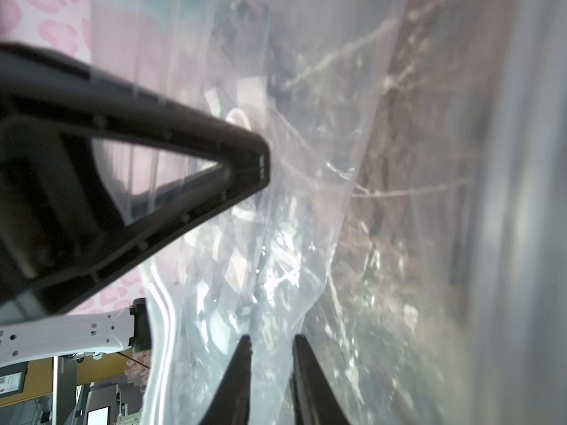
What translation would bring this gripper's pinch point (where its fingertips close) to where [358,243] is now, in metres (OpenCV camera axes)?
(0.048, -0.034, 0.044)

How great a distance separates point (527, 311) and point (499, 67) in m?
0.076

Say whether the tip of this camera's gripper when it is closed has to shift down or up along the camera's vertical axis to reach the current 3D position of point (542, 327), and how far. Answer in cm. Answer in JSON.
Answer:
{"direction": "up", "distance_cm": 1.8}

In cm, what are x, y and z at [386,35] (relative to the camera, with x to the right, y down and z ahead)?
(5.1, -8.3, 12.3)

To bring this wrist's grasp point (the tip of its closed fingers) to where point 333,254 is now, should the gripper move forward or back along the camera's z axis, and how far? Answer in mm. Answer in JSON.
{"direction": "forward", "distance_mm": 62}

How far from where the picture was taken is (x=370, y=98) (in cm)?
13.2

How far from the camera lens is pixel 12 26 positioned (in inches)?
17.10

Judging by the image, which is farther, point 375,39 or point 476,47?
point 375,39

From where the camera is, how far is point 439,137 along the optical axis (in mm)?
103

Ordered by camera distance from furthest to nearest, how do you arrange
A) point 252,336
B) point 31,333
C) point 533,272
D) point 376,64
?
point 31,333, point 252,336, point 376,64, point 533,272

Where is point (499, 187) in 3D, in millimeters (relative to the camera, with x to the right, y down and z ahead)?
(74, -8, 86)

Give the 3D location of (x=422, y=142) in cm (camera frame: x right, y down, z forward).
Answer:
(6.0, -2.8, 10.8)

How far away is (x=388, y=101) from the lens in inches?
4.81

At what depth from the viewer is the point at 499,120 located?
0.283 feet

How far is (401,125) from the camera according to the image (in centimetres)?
11.6

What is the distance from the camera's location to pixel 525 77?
0.081 metres

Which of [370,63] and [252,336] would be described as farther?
[252,336]

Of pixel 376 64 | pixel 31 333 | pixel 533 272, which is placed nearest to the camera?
pixel 533 272

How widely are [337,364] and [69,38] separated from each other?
727 millimetres

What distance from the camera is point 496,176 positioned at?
0.087m

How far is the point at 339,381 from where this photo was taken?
0.497 ft

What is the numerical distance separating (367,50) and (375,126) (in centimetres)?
4.0

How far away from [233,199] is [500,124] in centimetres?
9.6

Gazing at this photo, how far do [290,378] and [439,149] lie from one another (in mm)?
193

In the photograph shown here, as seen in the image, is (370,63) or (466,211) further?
(370,63)

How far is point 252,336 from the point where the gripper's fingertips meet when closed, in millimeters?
147

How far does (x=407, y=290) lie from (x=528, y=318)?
0.039 m
